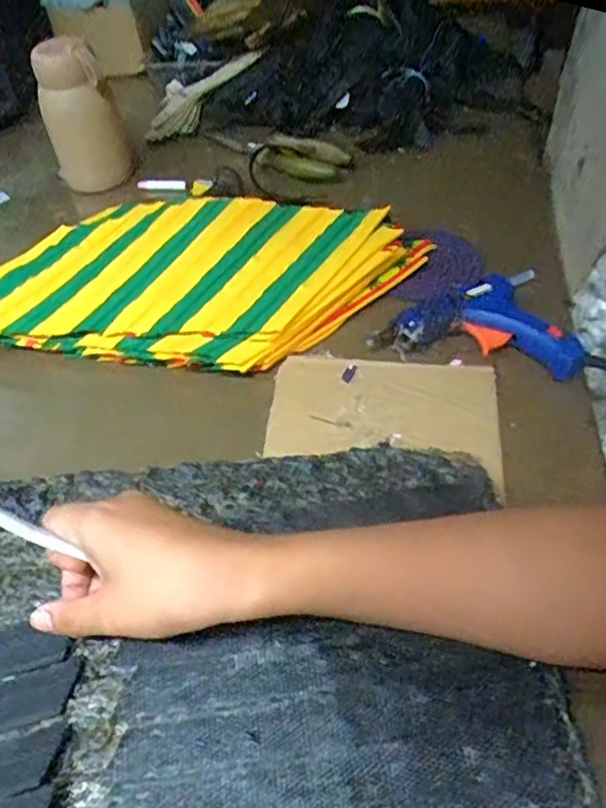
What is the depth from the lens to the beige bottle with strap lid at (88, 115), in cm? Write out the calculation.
Edge pixels: (55, 36), (104, 192)
Actual span across the view ≈ 16.9 cm
Span in pixels = √((104 - 55)² + (192 - 36)²) = 164 px
Focal length ≈ 610 px
Depth = focal length · actual span / span in pixels = 610 · 16.9 / 164 = 62.9 cm
